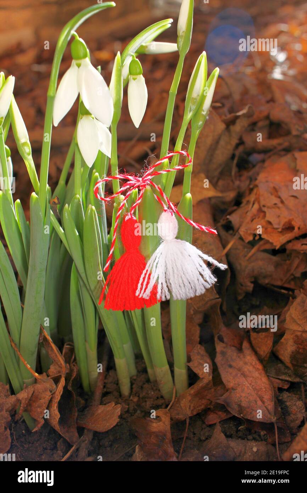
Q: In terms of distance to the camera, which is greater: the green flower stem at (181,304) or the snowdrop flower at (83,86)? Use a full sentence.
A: Of the green flower stem at (181,304) and the snowdrop flower at (83,86), the more distant from the viewpoint is the green flower stem.
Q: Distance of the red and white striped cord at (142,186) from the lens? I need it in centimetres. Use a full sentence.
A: The estimated depth of the red and white striped cord at (142,186) from the camera is 22.8 cm.
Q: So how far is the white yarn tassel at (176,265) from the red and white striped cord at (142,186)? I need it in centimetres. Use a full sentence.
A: The distance separating the white yarn tassel at (176,265) and the red and white striped cord at (142,186) is roughly 3.0 cm.
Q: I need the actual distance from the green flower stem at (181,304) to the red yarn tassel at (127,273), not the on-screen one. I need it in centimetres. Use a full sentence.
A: Between the green flower stem at (181,304) and the red yarn tassel at (127,273), the distance is 2.8 cm.
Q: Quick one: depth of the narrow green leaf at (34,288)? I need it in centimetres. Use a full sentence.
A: The narrow green leaf at (34,288) appears at a camera distance of 23.7 cm.
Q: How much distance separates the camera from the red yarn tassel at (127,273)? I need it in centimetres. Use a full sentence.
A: The range from the camera to the red yarn tassel at (127,273) is 22.8 cm.
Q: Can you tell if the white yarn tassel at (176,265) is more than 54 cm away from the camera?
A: no
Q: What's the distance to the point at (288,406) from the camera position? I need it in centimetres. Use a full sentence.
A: From the lens, the point at (288,406) is about 24.4 cm away.
